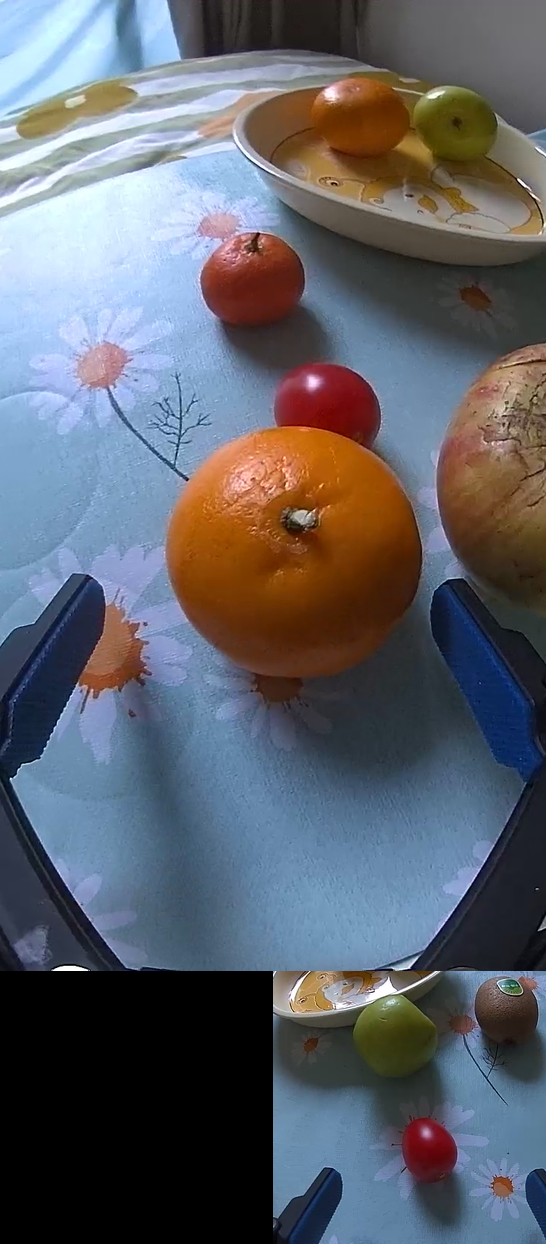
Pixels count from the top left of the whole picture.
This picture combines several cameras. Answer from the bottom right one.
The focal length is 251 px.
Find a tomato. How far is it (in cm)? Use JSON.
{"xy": [429, 1151], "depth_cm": 12.2}
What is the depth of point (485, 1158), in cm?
14.4
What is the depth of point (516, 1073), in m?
0.171
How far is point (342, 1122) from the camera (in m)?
0.159
